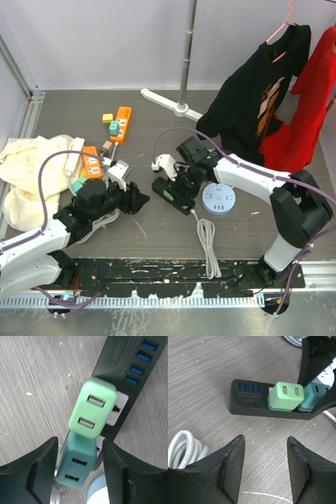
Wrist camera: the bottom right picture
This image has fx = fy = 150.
Query: Determine if the end effector, advanced 5 inches along its pointing direction, would still be short of the green plug near column 286, row 397.
A. Yes
B. No
Result: B. No
Query: What is the separation between the fingertips and the black strip near column 252, row 406?
A. 6.5 inches
B. 2.0 inches
C. 3.6 inches
D. 11.7 inches
Result: C. 3.6 inches
Query: Is the green plug near column 286, row 397 left or right of the robot hand?
A. left
B. right
Result: B. right
